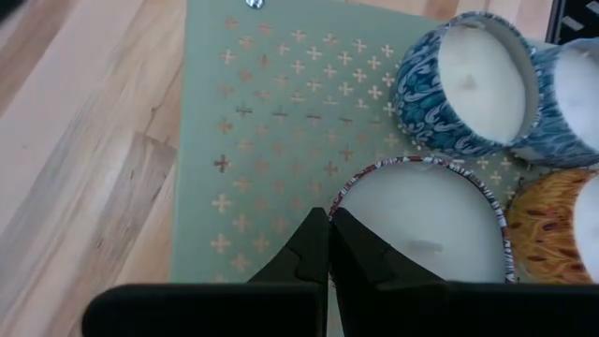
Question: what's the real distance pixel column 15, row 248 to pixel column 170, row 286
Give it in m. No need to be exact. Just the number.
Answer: 0.28

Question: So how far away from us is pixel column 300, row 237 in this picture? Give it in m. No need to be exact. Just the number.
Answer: 0.08

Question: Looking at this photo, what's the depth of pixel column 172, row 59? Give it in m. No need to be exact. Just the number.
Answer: 0.29

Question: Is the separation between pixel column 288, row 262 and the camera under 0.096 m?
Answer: yes

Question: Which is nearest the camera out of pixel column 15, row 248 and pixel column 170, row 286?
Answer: pixel column 170, row 286

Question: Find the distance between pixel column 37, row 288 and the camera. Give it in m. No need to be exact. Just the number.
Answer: 0.23

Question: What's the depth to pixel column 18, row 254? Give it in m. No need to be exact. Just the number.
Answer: 0.23

